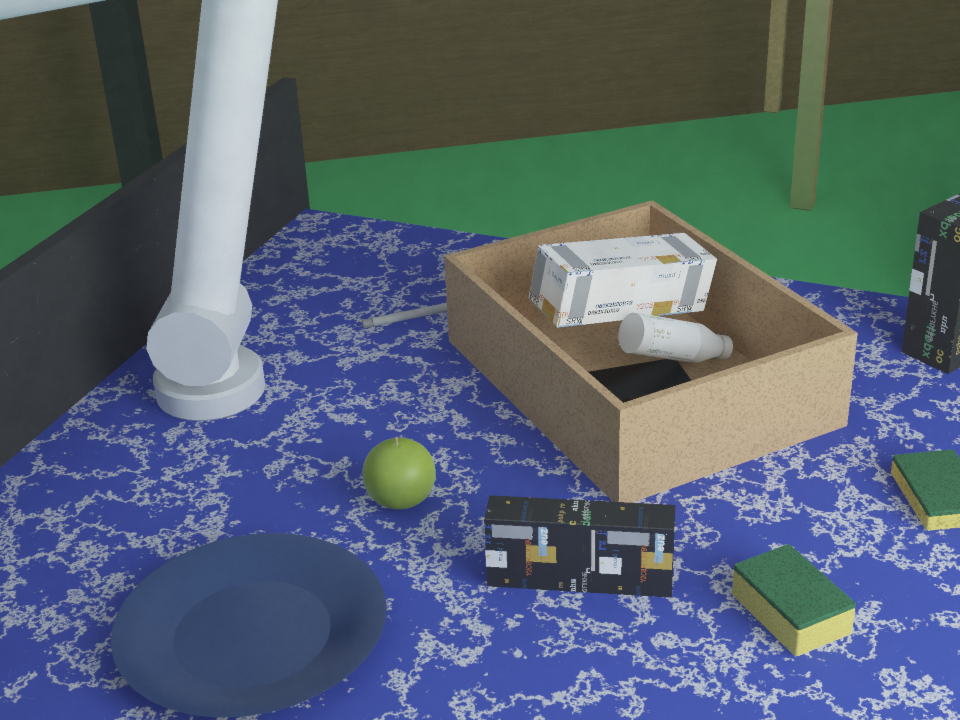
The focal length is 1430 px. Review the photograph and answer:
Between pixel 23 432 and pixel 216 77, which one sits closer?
pixel 216 77

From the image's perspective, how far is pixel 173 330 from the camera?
63.16 inches

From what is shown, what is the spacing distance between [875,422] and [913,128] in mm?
2662

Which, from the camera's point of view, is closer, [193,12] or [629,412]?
[629,412]

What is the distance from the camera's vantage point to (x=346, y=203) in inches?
147.71

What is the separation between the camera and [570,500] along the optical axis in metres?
1.361

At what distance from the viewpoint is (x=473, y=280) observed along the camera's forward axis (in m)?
1.673

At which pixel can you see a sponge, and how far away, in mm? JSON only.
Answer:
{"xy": [931, 486], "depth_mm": 1454}

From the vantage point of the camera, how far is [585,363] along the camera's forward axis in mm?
1728

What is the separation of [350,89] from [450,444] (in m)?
2.487

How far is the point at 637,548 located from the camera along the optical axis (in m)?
1.334

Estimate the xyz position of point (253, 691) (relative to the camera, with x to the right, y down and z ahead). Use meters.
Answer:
(-0.200, 0.293, 1.263)

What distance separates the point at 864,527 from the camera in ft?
4.724

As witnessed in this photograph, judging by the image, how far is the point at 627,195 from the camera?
372.7 cm

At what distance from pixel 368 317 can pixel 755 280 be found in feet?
1.654

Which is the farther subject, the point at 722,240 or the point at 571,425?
the point at 722,240

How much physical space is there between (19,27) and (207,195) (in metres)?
2.409

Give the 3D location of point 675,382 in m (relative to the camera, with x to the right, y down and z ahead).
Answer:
(0.228, 0.026, 1.668)
